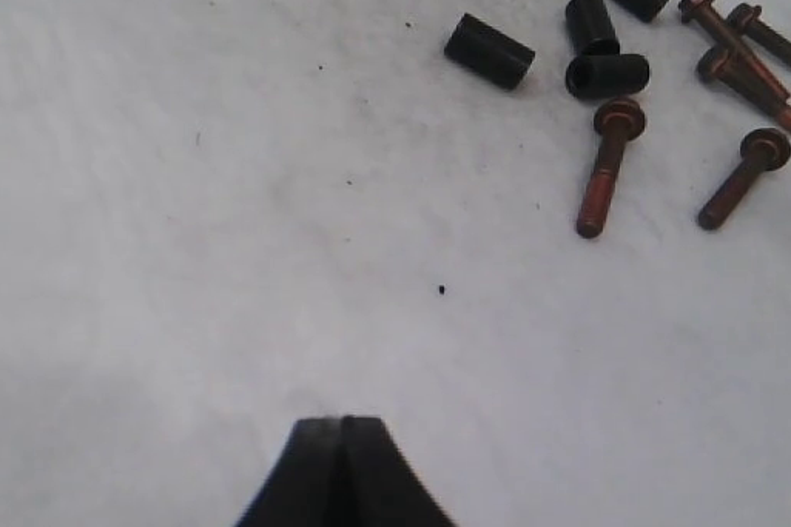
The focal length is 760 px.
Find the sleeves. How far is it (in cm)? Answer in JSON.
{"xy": [489, 51], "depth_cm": 30.4}
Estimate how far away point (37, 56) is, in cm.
23.9
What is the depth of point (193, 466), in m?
0.179
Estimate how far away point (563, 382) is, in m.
0.232
